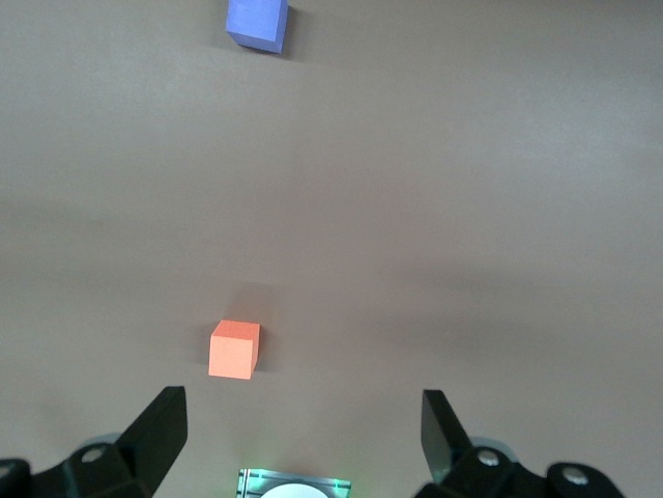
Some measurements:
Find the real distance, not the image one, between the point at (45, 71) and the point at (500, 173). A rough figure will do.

Just about 64cm.

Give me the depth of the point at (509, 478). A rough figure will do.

Its depth is about 10cm.

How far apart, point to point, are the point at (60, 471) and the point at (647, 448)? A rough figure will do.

Close to 89cm.

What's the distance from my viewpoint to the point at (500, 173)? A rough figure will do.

57cm from the camera.

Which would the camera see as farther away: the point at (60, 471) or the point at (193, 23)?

Probably the point at (193, 23).

